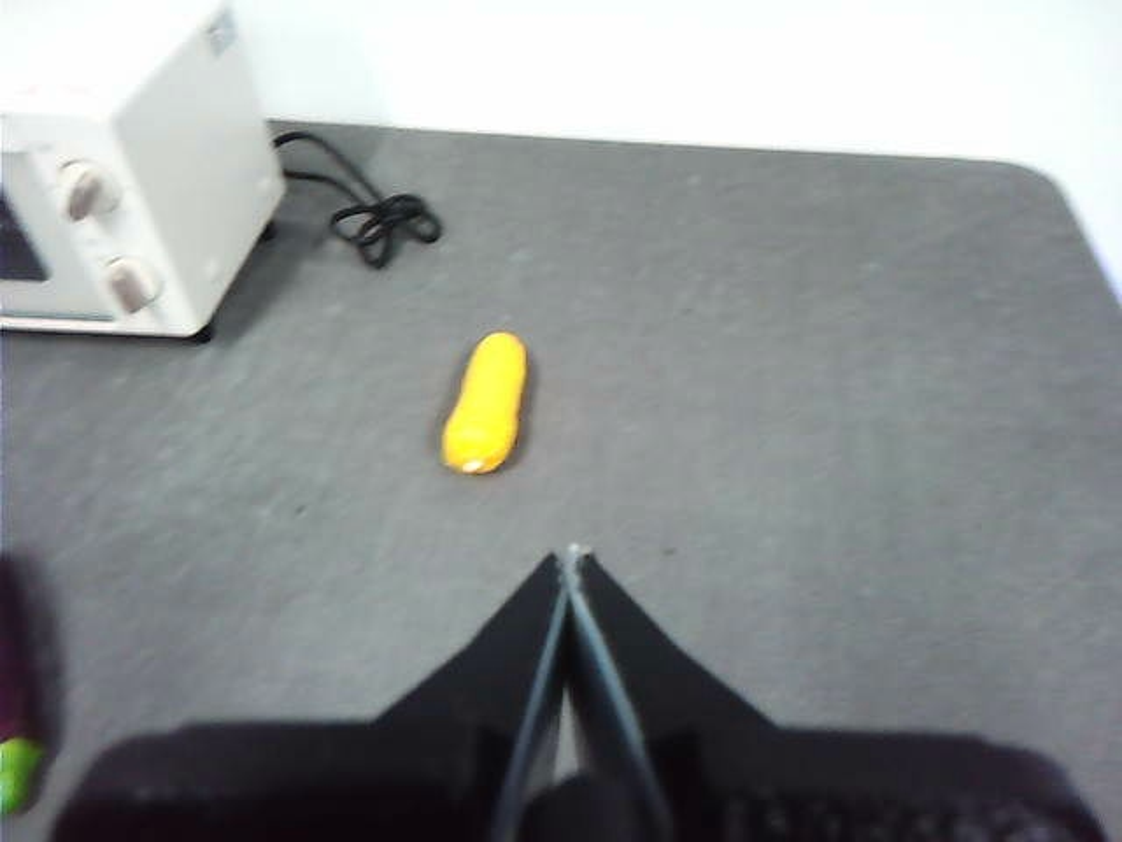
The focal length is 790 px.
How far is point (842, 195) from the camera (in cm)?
79.2
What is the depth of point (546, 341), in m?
0.639
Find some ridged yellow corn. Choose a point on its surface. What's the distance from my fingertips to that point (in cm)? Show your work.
Where the fingertips would meet: pixel (574, 570), depth: about 13.4 cm
Ridged yellow corn: pixel (481, 430), depth: about 52.4 cm
Ahead = object depth - fingertip depth = 52.4 - 13.4 = 39.0 cm
Right of the fingertips: about -6.2 cm
Down from the fingertips: about -1.8 cm
Total distance = sqrt(ahead^2 + right^2 + down^2) = sqrt(39.0^2 + (-6.2)^2 + (-1.8)^2) = 39.5 cm
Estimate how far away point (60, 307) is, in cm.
58.6
